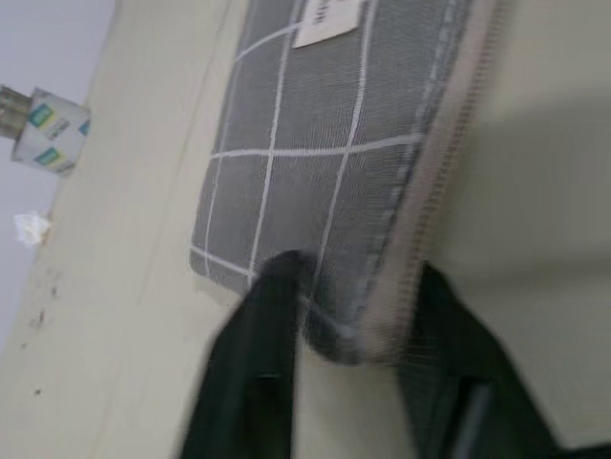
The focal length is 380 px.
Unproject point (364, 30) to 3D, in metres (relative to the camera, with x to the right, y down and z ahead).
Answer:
(0.017, -0.057, 0.107)

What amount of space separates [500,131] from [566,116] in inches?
0.55

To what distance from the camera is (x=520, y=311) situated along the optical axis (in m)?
0.076

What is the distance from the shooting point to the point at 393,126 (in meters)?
0.090

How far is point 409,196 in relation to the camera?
3.26 inches

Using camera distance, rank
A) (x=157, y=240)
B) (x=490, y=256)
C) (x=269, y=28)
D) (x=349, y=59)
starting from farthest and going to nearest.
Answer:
(x=157, y=240), (x=269, y=28), (x=349, y=59), (x=490, y=256)

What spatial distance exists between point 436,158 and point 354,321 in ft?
0.134

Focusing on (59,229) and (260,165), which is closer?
(260,165)

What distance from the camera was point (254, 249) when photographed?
0.436ft

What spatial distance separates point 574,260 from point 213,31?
0.776ft

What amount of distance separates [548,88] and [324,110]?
0.059m

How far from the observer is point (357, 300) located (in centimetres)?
8.2

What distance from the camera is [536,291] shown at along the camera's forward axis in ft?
0.249

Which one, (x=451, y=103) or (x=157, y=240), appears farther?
(x=157, y=240)

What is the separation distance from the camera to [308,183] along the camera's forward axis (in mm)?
114

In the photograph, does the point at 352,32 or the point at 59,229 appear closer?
the point at 352,32

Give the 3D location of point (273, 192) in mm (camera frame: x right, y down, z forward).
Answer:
(-11, -13, 129)

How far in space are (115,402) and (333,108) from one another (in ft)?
0.621

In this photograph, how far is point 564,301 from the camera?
0.241ft

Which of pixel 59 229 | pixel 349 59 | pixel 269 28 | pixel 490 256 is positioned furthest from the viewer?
pixel 59 229

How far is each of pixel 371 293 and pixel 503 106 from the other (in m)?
0.051

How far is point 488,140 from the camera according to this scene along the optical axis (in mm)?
83

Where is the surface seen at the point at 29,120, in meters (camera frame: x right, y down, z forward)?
(-0.303, -0.122, 0.410)
